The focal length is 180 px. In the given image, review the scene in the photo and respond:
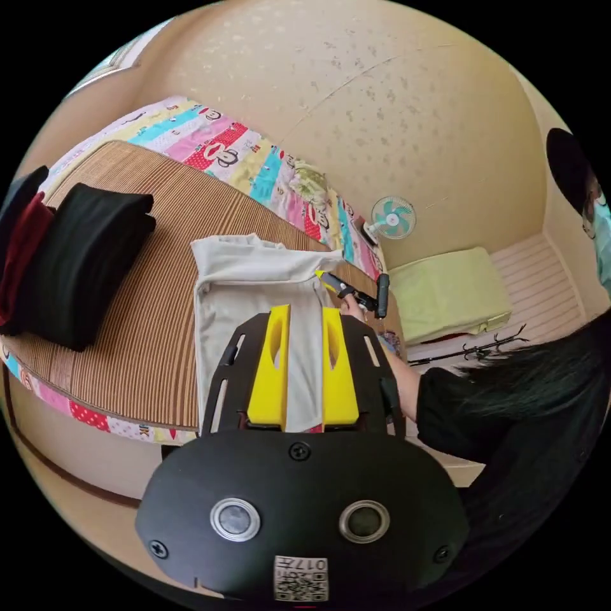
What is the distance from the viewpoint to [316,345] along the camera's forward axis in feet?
2.08

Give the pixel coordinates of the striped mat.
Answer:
[147,331]

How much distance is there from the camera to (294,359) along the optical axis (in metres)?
0.55

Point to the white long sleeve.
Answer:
(255,300)
